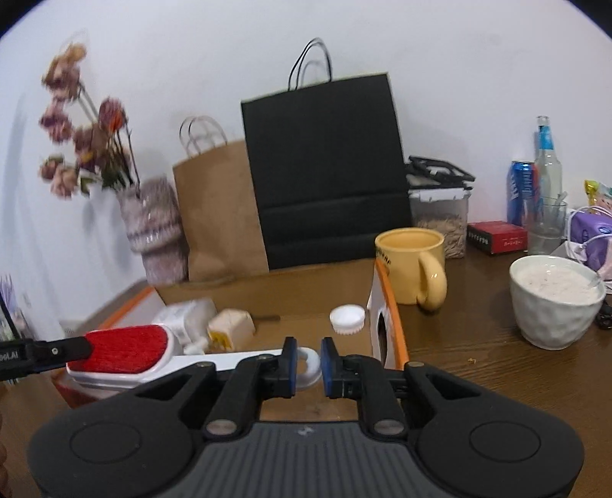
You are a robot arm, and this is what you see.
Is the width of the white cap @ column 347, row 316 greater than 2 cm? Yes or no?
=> Yes
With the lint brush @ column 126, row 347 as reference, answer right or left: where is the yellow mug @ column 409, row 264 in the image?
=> Right
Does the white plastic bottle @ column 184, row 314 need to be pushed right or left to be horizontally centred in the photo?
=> Right
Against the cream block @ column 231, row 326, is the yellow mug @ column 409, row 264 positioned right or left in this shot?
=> Right
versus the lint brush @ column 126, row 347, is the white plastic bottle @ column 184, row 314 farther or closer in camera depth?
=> Farther
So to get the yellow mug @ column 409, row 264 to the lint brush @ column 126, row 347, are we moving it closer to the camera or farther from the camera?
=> Closer
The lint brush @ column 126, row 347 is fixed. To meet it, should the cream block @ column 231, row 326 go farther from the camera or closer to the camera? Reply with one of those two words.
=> Closer
